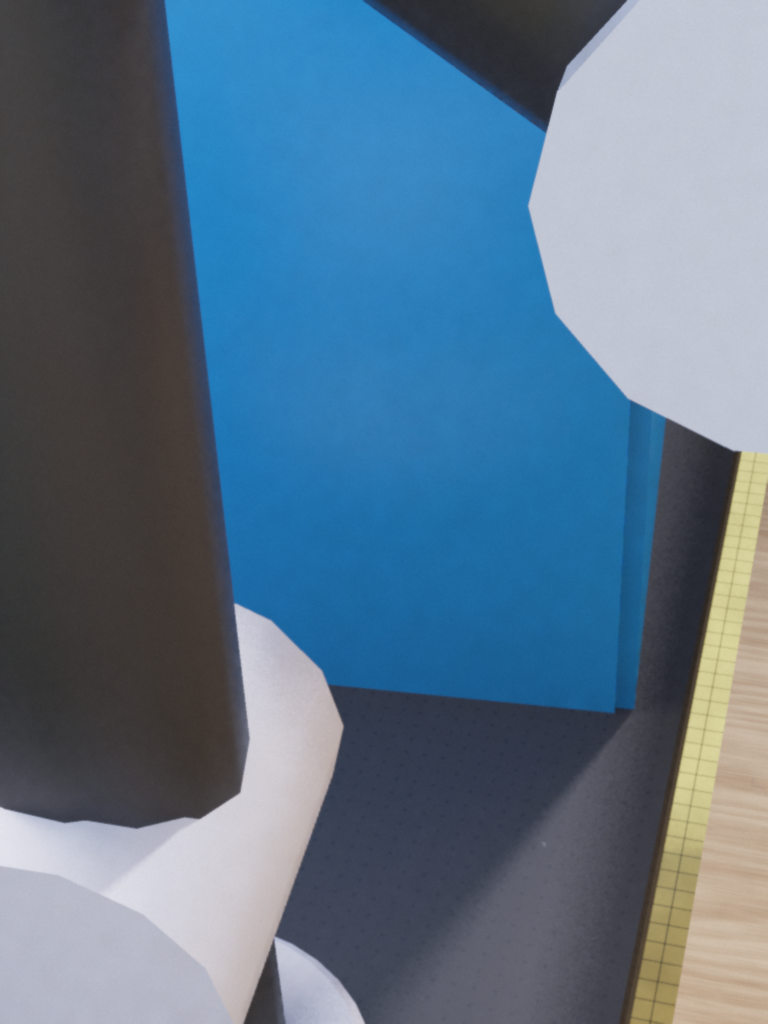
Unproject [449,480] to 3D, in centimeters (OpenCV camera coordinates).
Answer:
(2.7, -1.3, 71.6)

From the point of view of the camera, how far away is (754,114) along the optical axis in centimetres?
30.9

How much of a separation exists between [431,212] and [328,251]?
0.144 feet

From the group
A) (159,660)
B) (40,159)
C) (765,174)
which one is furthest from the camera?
(159,660)

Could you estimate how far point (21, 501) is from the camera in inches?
15.62

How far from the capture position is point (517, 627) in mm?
758

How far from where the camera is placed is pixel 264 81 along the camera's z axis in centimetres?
62.1

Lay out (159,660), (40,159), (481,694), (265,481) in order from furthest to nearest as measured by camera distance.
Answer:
(481,694), (265,481), (159,660), (40,159)

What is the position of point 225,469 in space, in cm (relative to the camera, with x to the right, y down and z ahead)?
(-6.6, -1.8, 73.4)

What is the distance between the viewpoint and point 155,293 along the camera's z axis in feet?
1.27

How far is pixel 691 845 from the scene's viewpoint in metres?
1.53

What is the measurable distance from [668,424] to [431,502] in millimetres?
264

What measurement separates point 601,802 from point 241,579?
0.18 meters

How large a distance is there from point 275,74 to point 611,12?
0.32 meters

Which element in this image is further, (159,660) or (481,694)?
(481,694)

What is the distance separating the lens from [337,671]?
0.80 m

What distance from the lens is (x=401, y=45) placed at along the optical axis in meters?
0.60

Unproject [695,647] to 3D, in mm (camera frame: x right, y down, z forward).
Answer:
(143, 62, 810)

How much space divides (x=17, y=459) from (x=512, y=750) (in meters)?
0.41

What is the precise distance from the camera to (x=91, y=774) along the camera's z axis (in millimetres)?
453

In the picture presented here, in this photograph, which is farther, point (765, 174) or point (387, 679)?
point (387, 679)

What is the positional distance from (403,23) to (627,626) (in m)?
0.45

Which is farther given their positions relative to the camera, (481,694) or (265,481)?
(481,694)
